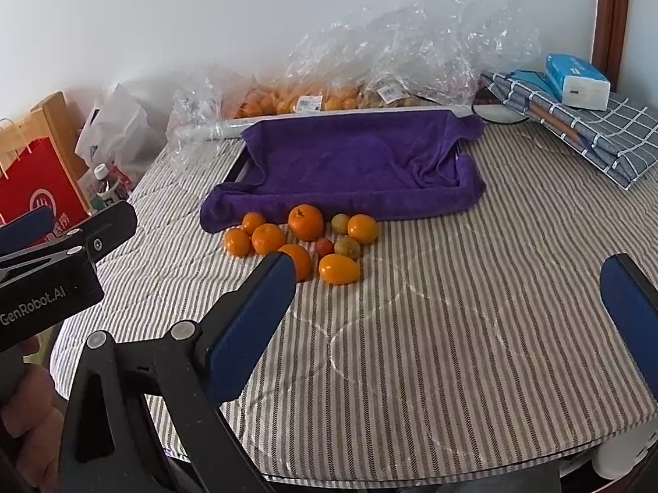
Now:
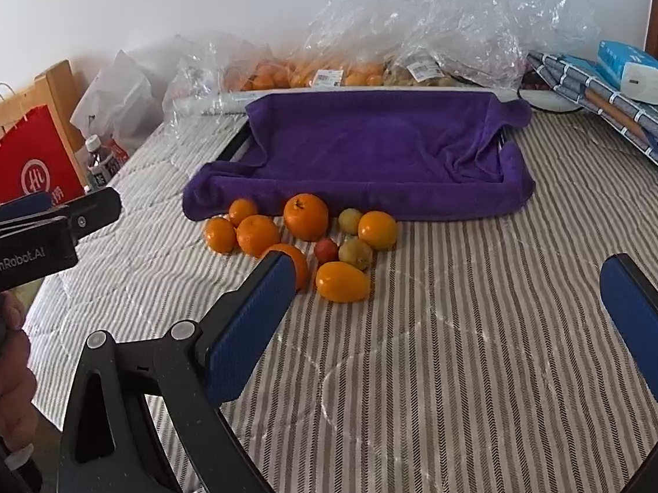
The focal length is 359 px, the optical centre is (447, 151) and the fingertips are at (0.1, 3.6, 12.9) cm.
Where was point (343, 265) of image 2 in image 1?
[339, 256]
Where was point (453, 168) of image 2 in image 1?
[419, 176]
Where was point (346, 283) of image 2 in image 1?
[342, 269]
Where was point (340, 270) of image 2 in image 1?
[337, 260]
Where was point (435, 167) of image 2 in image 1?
[404, 177]
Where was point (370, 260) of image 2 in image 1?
[358, 252]
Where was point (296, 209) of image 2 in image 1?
[298, 217]
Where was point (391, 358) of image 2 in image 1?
[379, 321]
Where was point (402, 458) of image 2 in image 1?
[392, 394]
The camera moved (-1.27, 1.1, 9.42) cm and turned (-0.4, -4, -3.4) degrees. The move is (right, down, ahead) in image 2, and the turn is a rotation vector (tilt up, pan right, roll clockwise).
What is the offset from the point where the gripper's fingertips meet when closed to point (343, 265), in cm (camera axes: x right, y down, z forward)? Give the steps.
In image 1: (339, 256)
Lens distortion: small
With the camera's turn undone = (339, 256) rotated by (0.4, 4, 3.4) degrees = (360, 246)
Shift in y = 246 - 265 = -19 px
Pixels from centre = 246 - 151 = 95 px
Depth = (focal length * move down - pixels from centre * move ahead) / shift = (359 * 1.1 - 95 * 9.42) / (-19) = (394.9 - 894.9) / (-19) = -500 / (-19) = 26.3 cm
Right of the camera: about -8.1 cm
Down from the camera: about 8.9 cm
From the fingertips = (right, down, depth) - fingertips = (-8.1, 8.9, 26.3) - (0.1, 3.6, 12.9) = (-8.2, 5.3, 13.4) cm
If I closed now, would that point be between the fingertips? no
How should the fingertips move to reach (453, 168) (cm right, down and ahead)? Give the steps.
In image 1: (419, 176)
Lens distortion: too large to triangulate
Depth: about 38.4 cm
Right of the camera = (x - centre x) * depth / focal length = (453 - 447) * 38.4 / 359 = 0.6 cm
Down from the camera = (y - centre y) * depth / focal length = (168 - 151) * 38.4 / 359 = 1.8 cm
From the fingertips = (right, down, depth) - fingertips = (0.6, 1.8, 38.4) - (0.1, 3.6, 12.9) = (0.5, -1.8, 25.5) cm
If I closed now, would that point be between the fingertips? no
